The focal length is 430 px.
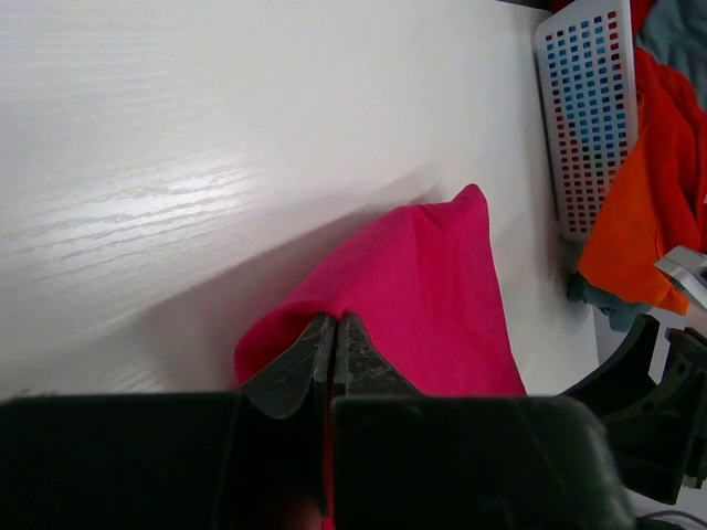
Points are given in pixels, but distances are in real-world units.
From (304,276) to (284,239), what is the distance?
2.4 cm

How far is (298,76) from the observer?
227 mm

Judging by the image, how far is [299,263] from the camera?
0.745ft

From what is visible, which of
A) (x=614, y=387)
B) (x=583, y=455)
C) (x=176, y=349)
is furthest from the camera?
(x=614, y=387)

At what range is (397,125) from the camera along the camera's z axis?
0.30 m

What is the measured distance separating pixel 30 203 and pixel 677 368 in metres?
0.35

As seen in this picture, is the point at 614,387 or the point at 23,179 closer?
the point at 23,179

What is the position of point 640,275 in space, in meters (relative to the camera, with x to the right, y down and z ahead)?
(0.315, 0.005, 0.476)

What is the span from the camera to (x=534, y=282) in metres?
0.52

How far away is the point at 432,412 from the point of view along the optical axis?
0.03 meters

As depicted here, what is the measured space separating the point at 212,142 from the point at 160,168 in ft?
0.09

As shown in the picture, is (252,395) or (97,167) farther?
(97,167)

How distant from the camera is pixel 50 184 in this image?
14.1cm

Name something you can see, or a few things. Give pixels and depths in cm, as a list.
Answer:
- basket (591, 110): 49.7 cm

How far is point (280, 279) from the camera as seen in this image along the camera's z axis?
217mm

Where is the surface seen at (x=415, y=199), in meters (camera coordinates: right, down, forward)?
(0.043, -0.052, 0.315)

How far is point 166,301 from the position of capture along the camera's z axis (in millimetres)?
171

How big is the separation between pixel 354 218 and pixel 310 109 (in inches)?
2.60
